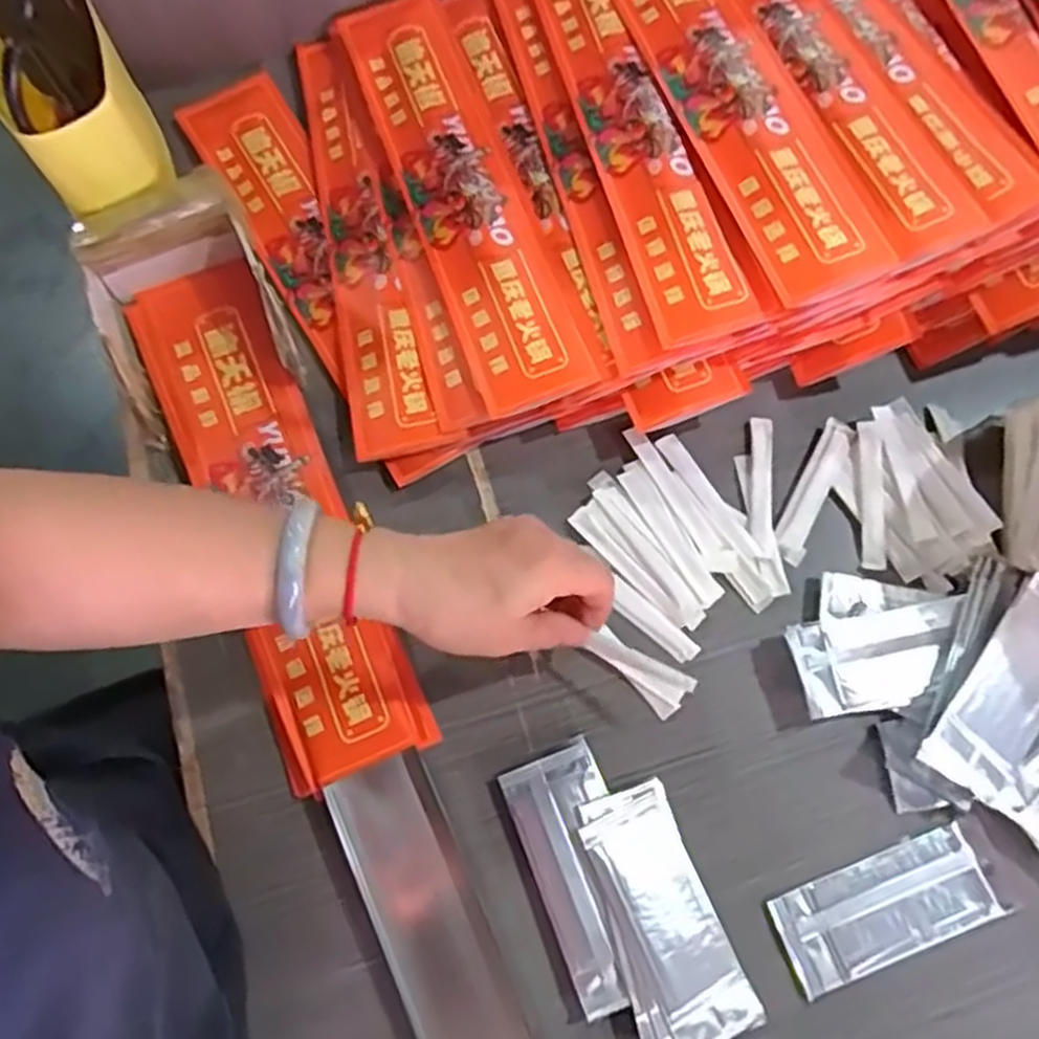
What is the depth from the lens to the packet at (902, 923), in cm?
42.6
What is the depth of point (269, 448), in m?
0.480
